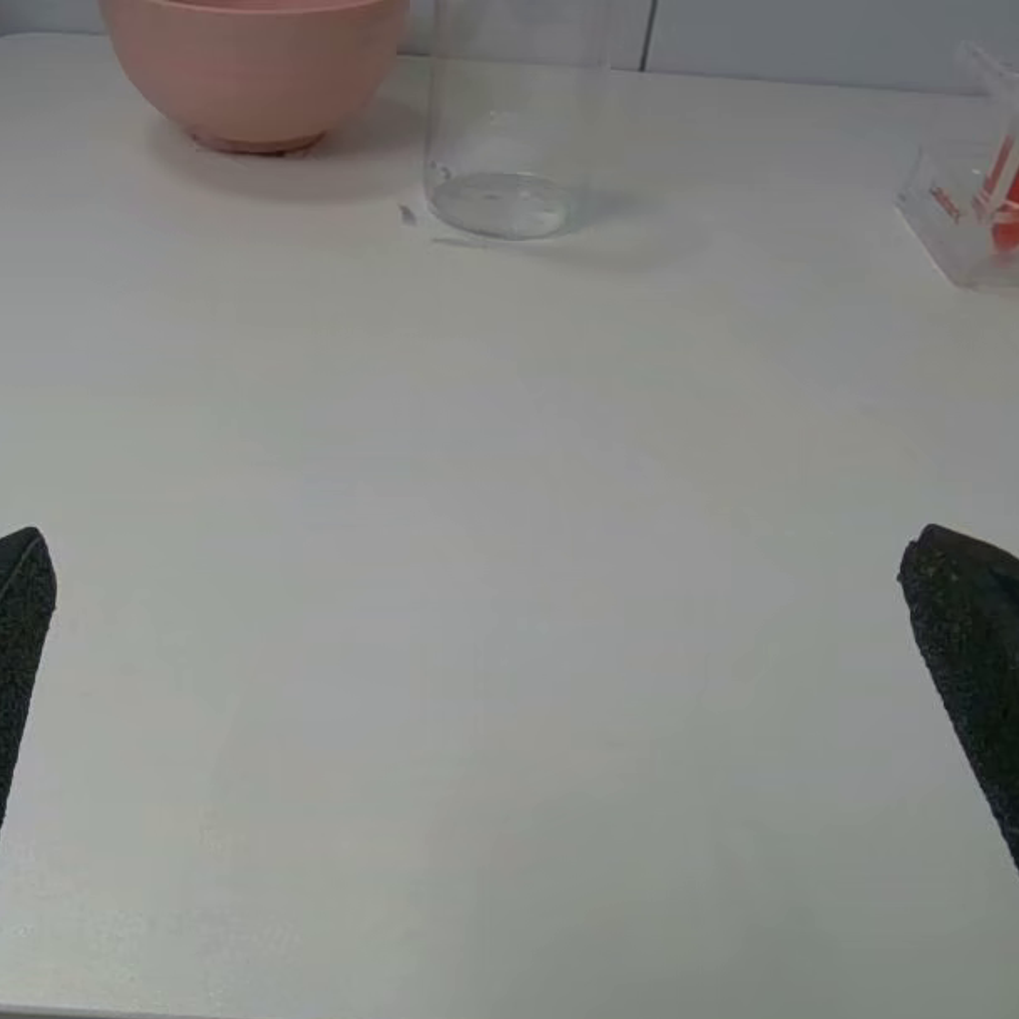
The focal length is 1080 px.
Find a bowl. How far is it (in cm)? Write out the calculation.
Pixel: (256, 69)
Edges: (129, 76), (384, 76)
Span in the image = 384 - 129 = 255 px
Actual span ~ 11.7 cm
Distance from the camera = focal length * actual span / span in the image = 1080 * 11.7 / 255 = 49.6 cm
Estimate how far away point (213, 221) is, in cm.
46.1
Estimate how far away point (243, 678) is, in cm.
28.1
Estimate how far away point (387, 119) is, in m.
0.546
